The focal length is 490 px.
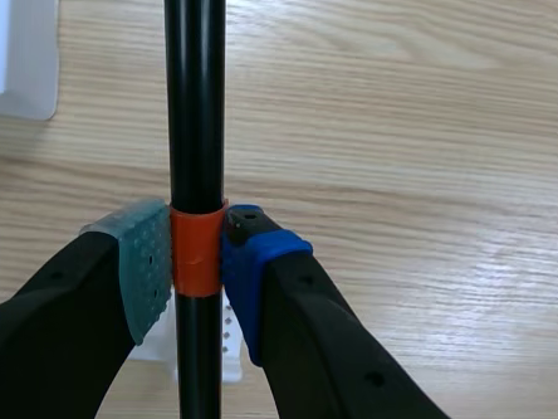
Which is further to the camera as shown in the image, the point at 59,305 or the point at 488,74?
the point at 488,74

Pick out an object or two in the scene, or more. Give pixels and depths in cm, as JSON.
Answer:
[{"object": "white stand", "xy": [231, 356], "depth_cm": 25.8}, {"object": "black rod", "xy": [195, 96], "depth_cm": 10.0}]

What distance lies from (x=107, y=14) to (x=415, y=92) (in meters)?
0.178

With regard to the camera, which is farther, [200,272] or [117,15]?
[117,15]

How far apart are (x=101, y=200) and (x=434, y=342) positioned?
0.703ft

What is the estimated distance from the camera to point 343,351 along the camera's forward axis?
0.232 ft

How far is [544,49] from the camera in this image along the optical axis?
0.306 metres

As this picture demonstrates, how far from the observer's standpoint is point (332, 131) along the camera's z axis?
0.931 ft

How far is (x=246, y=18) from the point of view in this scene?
0.269m

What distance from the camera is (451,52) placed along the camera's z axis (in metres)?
0.295

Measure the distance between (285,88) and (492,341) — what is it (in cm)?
20.1

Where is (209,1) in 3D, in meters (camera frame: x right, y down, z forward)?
(-0.014, -0.040, 0.094)

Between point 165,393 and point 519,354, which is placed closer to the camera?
point 165,393

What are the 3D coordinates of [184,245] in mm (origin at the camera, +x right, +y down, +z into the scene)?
(-22, 8, 112)

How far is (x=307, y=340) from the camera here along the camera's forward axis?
75 mm

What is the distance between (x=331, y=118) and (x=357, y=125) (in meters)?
0.016

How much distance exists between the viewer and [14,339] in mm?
66

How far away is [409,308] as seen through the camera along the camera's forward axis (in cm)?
30.2
